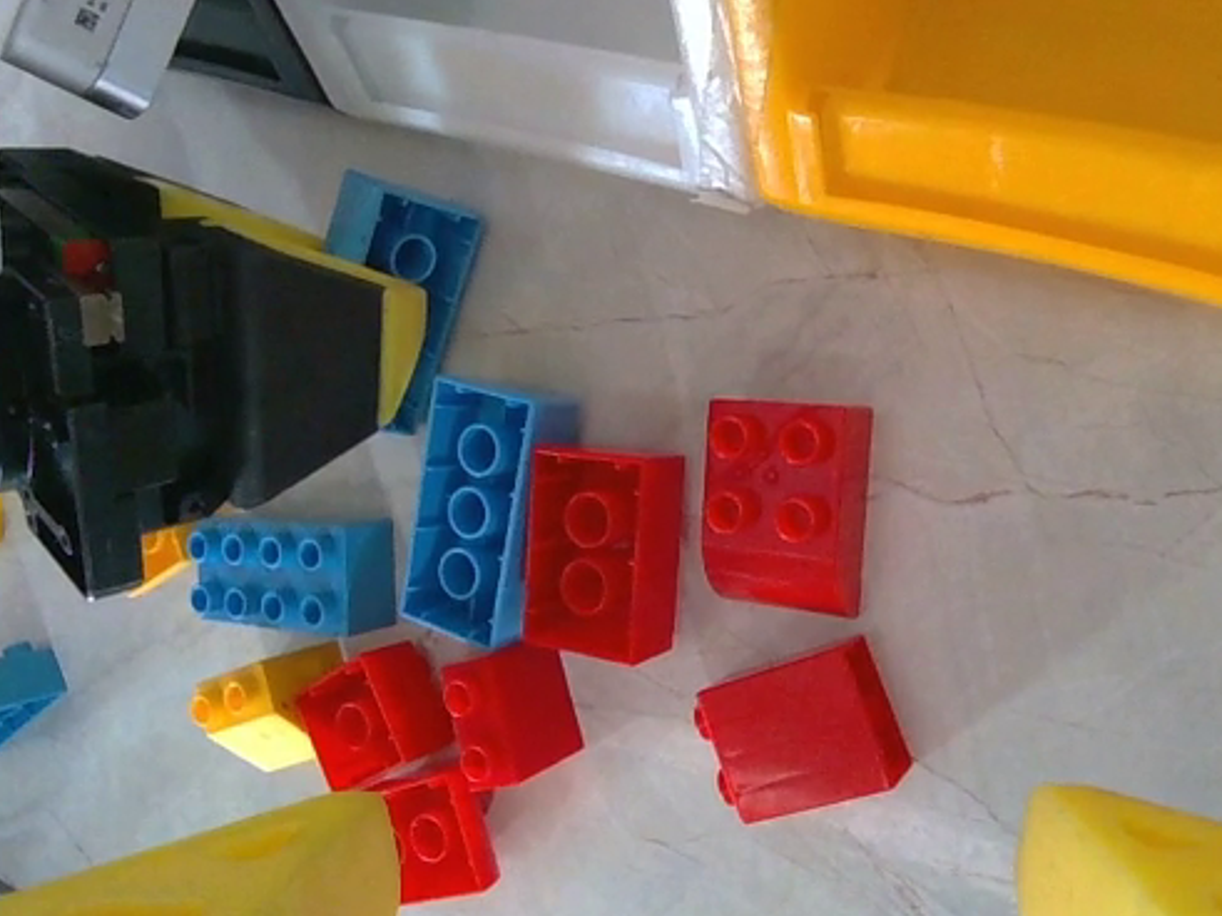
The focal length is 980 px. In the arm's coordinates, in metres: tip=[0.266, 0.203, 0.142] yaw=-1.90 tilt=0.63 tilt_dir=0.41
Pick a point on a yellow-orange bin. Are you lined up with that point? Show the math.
Yellow-orange bin: pixel (1200, 83)
Going straight down, the gripper lands at: (969, 628)
Gap right in the picture ≈ 0.045 m
Gap up in the picture ≈ 0.106 m
Picture right, in the arm's axes = (cos(yaw), sin(yaw)) = (cos(-1.90), sin(-1.90)) = (-0.323, -0.946)
Picture up, in the arm's axes = (-sin(yaw), cos(yaw)) = (0.946, -0.323)
Move = gap right × picture right + gap up × picture up = 0.045 × (-0.323, -0.946) + 0.106 × (0.946, -0.323) = (0.086, -0.077) m
Target = tip + move = (0.266, 0.203) + (0.086, -0.077) = (0.352, 0.126) m
Distance to move = √(0.086² + (-0.077)²) = 0.115 m
Lined up (within 0.02 m)? 0.115 ≥ 0.02, so no
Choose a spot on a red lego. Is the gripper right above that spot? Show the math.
Red lego: pixel (802, 730)
Going straight down, the gripper lands at: (969, 628)
Gap right in the picture ≈ -0.034 m
Gap up in the picture ≈ -0.022 m
Picture right, in the arm's axes = (cos(yaw), sin(yaw)) = (cos(-1.90), sin(-1.90)) = (-0.323, -0.946)
Picture up, in the arm's axes = (-sin(yaw), cos(yaw)) = (0.946, -0.323)
Move = gap right × picture right + gap up × picture up = -0.034 × (-0.323, -0.946) + (-0.022) × (0.946, -0.323) = (-0.010, 0.039) m
Target = tip + move = (0.266, 0.203) + (-0.010, 0.039) = (0.256, 0.242) m
Distance to move = √((-0.010)² + 0.039²) = 0.040 m
Lined up (within 0.02 m)? 0.040 ≥ 0.02, so no
